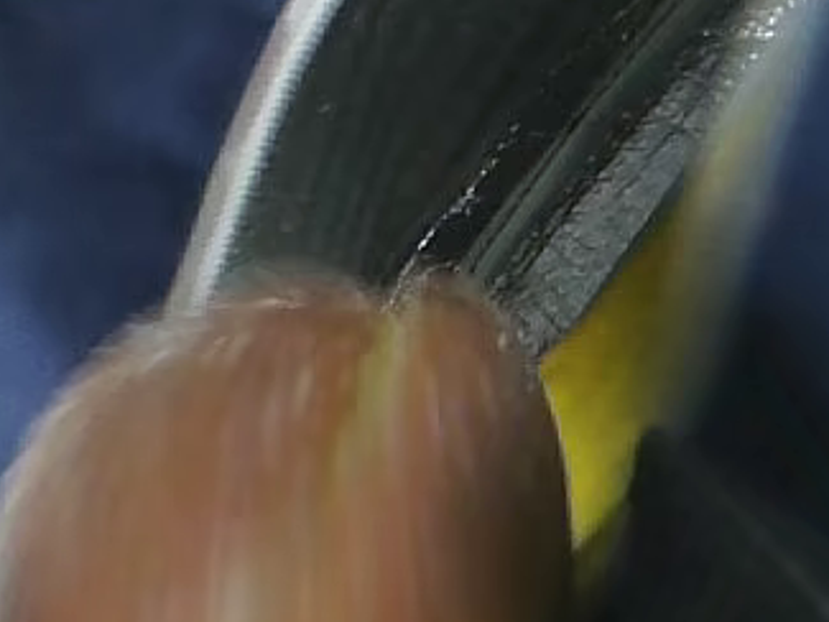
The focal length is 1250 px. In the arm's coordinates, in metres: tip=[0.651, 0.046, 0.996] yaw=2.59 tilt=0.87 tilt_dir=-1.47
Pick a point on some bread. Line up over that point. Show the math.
Bread: pixel (276, 595)
Spot straight below the gripper: (269, 530)
Error right in the picture ~ 0.011 m
Error up in the picture ~ -0.005 m
Picture right, in the arm's axes = (cos(yaw), sin(yaw)) = (cos(2.59), sin(2.59)) = (-0.852, 0.524)
Picture up, in the arm's axes = (-sin(yaw), cos(yaw)) = (-0.524, -0.852)
Move = error right * picture right + error up * picture up = 0.011 * (-0.852, 0.524) + (-0.005) * (-0.524, -0.852) = (-0.007, 0.010) m
Goal = tip + move = (0.651, 0.046) + (-0.007, 0.010) = (0.644, 0.056) m
Length of the move = sqrt((-0.007)**2 + 0.010**2) = 0.012 m
Lined up already (within 0.02 m)? 0.012 < 0.02, so yes
